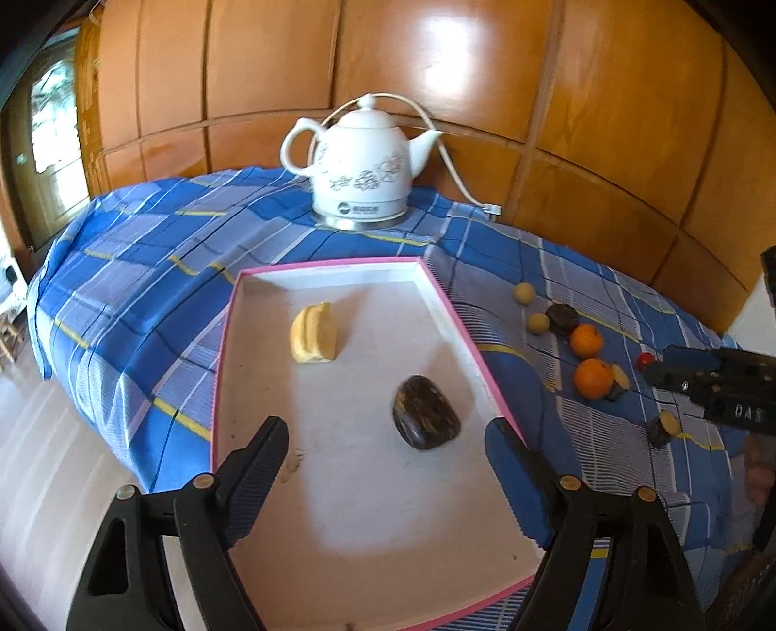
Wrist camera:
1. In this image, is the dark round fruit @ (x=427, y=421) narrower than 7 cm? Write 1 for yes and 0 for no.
1
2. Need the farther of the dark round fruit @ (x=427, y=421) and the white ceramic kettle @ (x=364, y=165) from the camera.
The white ceramic kettle
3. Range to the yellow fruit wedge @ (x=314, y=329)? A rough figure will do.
Roughly 22 cm
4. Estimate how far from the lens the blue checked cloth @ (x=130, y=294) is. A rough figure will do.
Roughly 25 cm
